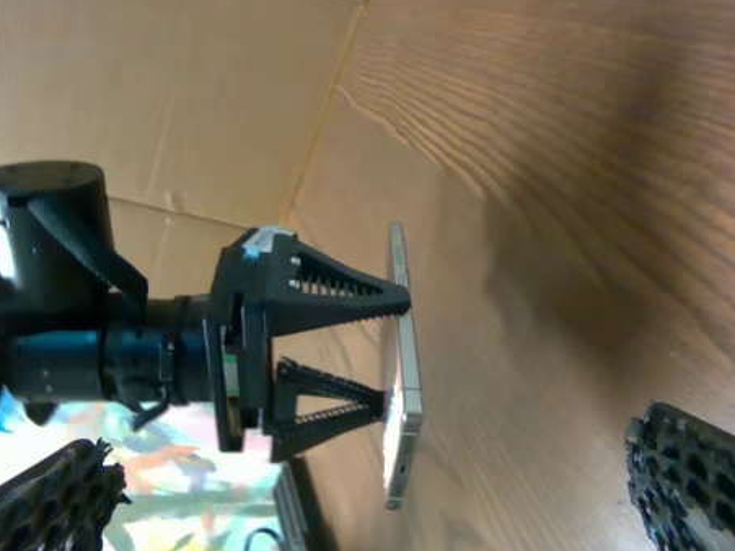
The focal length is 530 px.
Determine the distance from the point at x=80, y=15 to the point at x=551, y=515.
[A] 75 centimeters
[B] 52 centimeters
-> A
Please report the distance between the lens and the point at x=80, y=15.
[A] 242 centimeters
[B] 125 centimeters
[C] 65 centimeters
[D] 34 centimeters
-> C
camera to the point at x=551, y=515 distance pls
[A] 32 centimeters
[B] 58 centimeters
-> A
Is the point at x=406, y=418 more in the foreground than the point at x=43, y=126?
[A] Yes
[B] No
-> A
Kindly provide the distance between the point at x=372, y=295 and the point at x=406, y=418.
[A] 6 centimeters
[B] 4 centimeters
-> A
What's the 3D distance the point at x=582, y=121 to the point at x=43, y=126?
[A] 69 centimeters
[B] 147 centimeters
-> A
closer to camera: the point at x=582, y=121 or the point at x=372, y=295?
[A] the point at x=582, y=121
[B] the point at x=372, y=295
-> B
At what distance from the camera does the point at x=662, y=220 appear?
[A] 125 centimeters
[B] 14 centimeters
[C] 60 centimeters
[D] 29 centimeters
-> D
